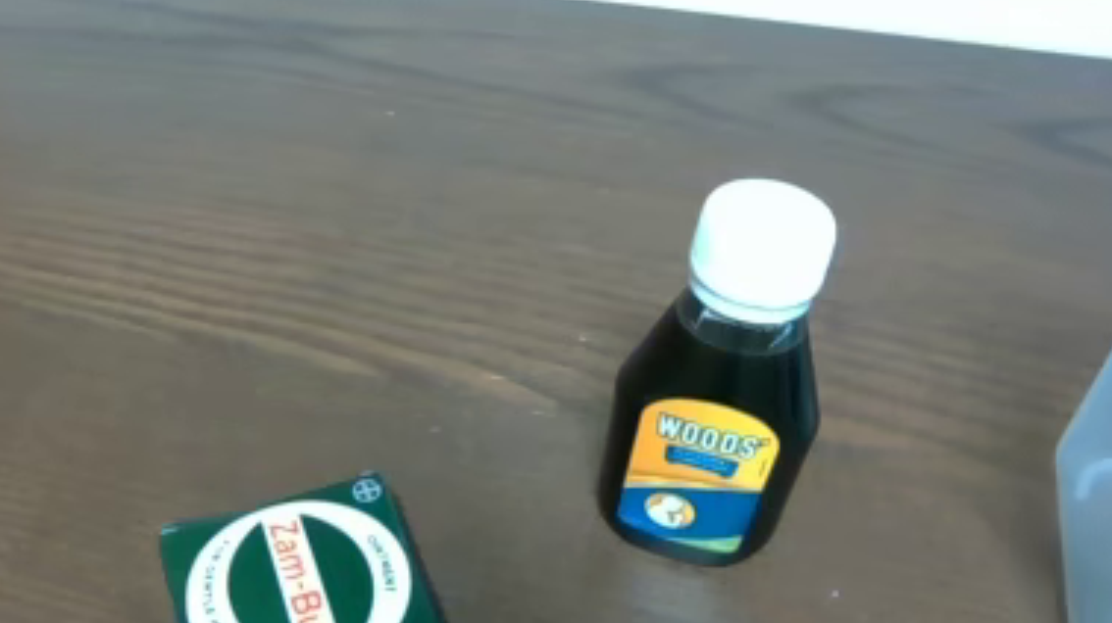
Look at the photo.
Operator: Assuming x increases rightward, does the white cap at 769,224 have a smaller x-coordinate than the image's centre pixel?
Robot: No
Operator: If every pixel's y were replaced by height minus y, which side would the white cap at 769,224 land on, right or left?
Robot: Right
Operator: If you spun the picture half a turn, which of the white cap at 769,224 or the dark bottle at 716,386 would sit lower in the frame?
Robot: The white cap
